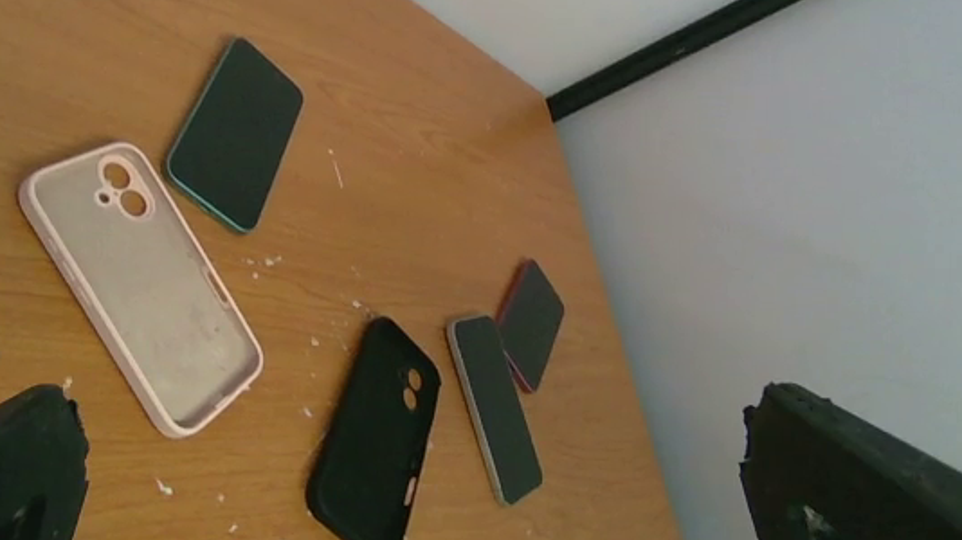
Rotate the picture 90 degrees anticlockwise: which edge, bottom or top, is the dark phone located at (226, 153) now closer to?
bottom
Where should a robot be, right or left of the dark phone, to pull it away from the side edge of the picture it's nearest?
right
